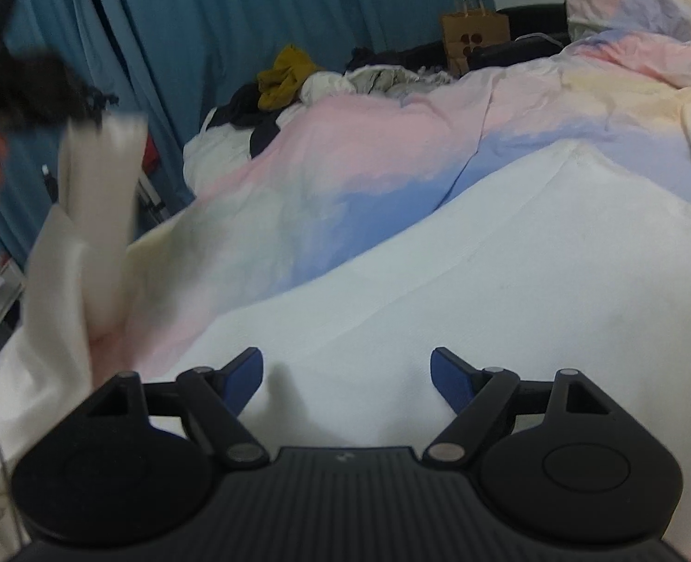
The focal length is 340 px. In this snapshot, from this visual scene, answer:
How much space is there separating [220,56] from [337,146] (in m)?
1.227

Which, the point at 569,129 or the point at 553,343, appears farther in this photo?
the point at 569,129

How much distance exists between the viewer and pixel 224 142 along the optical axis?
1046mm

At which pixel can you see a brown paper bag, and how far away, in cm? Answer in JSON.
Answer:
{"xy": [475, 31], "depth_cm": 109.4}

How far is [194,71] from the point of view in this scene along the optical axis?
114.9 centimetres

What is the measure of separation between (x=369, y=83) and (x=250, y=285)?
905 mm

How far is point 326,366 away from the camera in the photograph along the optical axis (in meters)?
0.191

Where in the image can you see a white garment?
[100,202]

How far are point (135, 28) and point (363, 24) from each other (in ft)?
3.345

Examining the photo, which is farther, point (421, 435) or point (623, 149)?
point (623, 149)

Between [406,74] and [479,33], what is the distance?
52.6 centimetres

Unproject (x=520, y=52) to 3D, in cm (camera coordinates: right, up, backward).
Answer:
(51.9, 67.5, -75.6)

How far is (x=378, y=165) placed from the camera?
33.5cm

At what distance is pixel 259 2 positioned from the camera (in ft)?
3.501

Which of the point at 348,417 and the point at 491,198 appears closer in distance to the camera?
the point at 348,417

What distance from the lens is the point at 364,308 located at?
0.702ft

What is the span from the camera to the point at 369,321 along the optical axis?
20.7 cm

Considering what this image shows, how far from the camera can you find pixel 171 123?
48.81 inches

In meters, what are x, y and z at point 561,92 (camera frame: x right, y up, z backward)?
(0.303, 0.262, -0.358)
